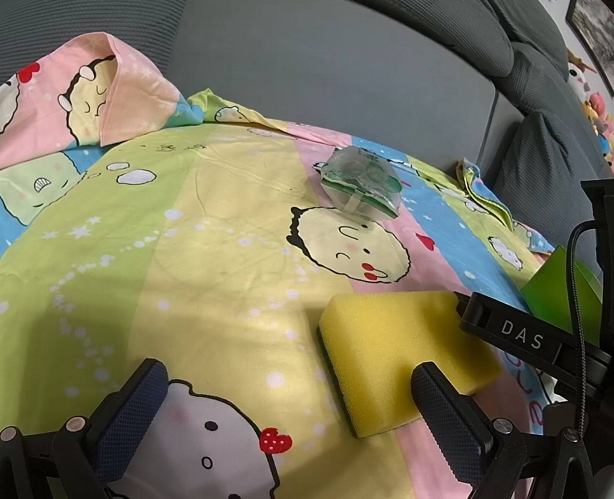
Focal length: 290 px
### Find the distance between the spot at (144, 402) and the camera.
0.075m

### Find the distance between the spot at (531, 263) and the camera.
0.373m

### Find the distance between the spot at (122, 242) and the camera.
0.148m

